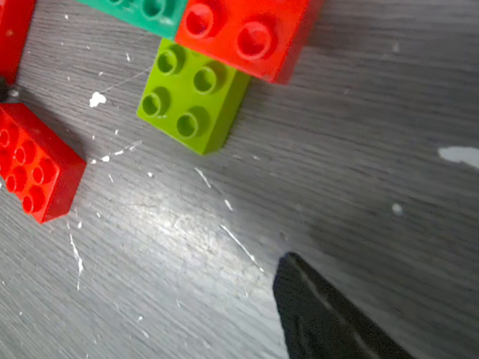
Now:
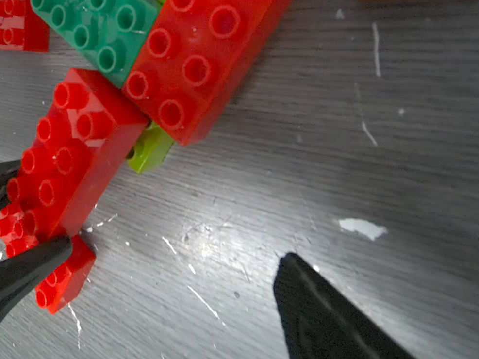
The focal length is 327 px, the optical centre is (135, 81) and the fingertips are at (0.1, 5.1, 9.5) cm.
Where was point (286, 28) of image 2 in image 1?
out of view
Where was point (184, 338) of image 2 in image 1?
[208, 284]
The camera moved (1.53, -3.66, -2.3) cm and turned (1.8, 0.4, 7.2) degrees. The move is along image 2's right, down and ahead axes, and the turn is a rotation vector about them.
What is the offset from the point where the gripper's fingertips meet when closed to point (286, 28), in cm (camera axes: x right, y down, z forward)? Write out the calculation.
Match in image 1: out of view, so can't triangulate
Depth by eye ≈ 12.6 cm
Right of the camera = (x - centre x) * depth / focal length = (286 - 135) * 12.6 / 327 = 5.8 cm
Down from the camera = (y - centre y) * depth / focal length = (28 - 81) * 12.6 / 327 = -2.0 cm
Offset = (right, down, depth) - fingertips = (5.8, -2.0, 12.6) - (0.1, 5.1, 9.5) = (5.7, -7.1, 3.1) cm
Between the fingers? no
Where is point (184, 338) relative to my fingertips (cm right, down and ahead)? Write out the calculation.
Match in image 1: (208, 284)
Lens distortion: small, but non-square pixels can throw off triangulation
Depth by eye ≈ 15.3 cm
Right of the camera ≈ 2.3 cm
Down from the camera ≈ 11.2 cm
Offset = (right, down, depth) - fingertips = (2.3, 11.2, 15.3) - (0.1, 5.1, 9.5) = (2.2, 6.1, 5.8) cm
Between the fingers? no
